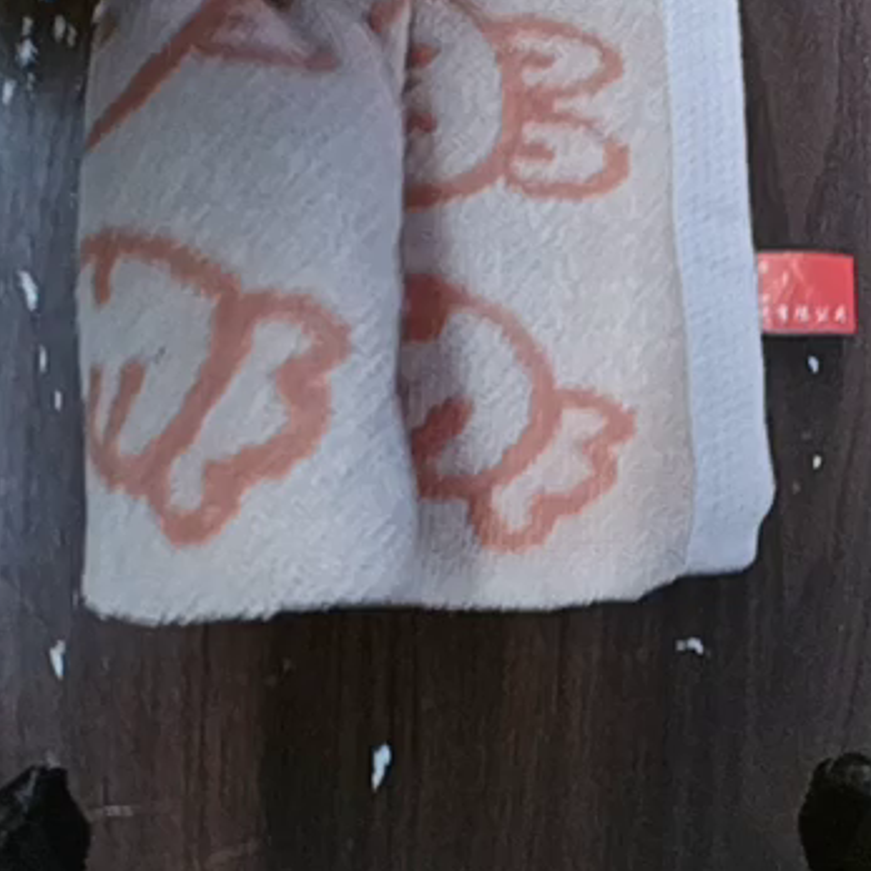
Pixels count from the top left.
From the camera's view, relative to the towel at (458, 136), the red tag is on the right.
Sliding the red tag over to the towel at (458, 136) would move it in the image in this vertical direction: up.
